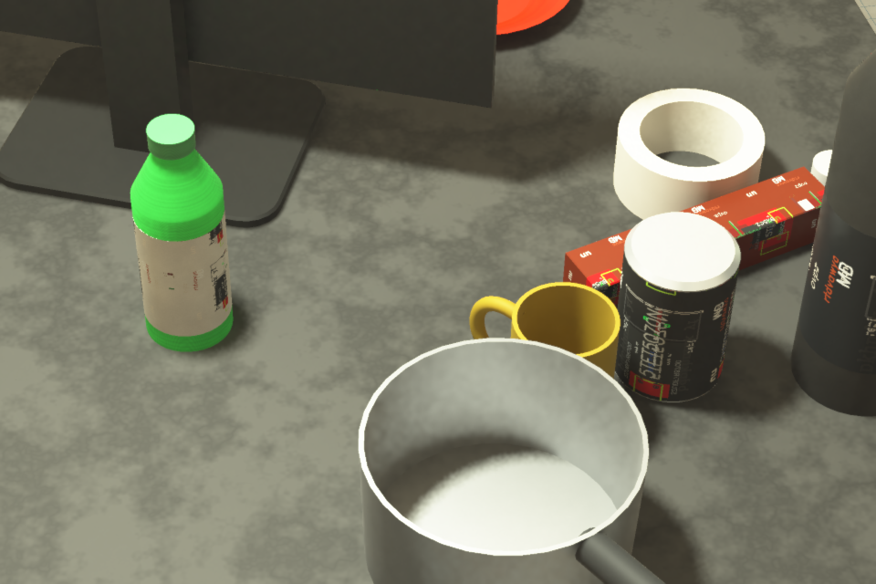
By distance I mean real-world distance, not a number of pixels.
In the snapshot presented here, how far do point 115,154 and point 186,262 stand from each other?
22.0 cm

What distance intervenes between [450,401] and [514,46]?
0.442 metres

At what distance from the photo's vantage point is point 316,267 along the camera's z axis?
1.397 meters

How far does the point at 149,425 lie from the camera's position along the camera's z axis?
4.219ft

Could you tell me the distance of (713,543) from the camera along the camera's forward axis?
1223 millimetres

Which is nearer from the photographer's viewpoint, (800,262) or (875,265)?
(875,265)

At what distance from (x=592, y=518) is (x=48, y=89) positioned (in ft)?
1.887

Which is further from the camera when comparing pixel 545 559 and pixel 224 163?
pixel 224 163

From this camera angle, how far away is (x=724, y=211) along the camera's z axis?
1.394 metres

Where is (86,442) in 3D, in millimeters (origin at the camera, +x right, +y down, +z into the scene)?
(-227, 97, 1275)

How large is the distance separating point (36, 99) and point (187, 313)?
11.63 inches

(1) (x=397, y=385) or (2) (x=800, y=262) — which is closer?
(1) (x=397, y=385)

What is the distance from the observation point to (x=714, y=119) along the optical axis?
4.815 feet

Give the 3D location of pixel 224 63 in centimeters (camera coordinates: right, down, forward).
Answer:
(-15.5, -16.6, 142.9)

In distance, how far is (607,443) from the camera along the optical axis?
1221 mm

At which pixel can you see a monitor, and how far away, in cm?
(222, 101), 151.5 cm

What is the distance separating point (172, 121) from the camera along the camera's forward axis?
124.4 centimetres

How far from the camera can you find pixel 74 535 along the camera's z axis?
1.220 m
